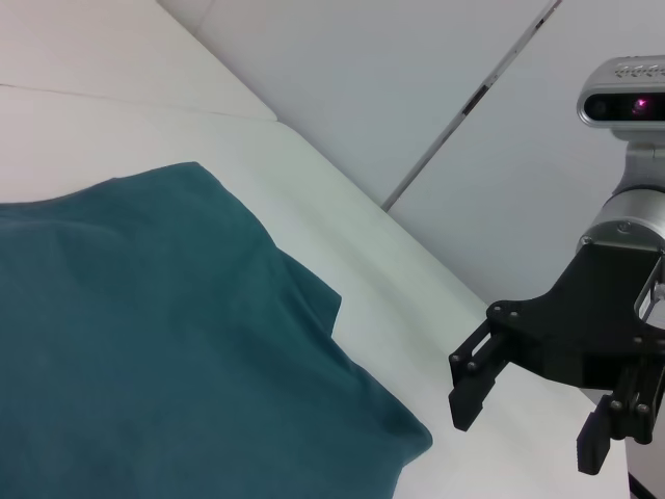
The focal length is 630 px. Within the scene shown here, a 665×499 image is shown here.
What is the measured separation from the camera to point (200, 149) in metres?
0.599

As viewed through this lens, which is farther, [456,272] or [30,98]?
[456,272]

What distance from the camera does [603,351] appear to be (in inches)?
11.73

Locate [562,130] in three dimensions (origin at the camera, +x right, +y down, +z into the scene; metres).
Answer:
(0.272, -0.142, 0.733)

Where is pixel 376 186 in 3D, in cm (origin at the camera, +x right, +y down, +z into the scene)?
(6.8, -8.9, 84.0)

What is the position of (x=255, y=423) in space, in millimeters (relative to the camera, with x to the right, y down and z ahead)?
(-38, 91, 341)

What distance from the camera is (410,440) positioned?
16.37 inches

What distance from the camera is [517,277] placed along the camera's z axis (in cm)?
79.2

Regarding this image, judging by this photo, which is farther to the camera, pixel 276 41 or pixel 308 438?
pixel 276 41

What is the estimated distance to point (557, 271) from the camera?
773 mm

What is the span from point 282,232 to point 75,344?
11.06 inches

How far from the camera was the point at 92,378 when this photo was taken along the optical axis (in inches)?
11.64

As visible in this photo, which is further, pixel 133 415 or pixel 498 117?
pixel 498 117

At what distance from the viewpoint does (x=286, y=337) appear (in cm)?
42.8

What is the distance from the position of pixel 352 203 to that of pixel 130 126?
31.0 centimetres

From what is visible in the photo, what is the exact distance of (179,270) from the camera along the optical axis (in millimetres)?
411

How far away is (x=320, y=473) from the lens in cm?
34.3

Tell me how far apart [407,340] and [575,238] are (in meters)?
0.312

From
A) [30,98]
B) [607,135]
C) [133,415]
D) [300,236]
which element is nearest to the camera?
[133,415]

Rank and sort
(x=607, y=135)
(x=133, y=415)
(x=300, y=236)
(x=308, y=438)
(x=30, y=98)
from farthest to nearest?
(x=607, y=135) → (x=300, y=236) → (x=30, y=98) → (x=308, y=438) → (x=133, y=415)

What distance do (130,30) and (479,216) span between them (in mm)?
473

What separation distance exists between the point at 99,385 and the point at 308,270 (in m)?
0.230

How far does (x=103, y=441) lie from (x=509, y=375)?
476mm
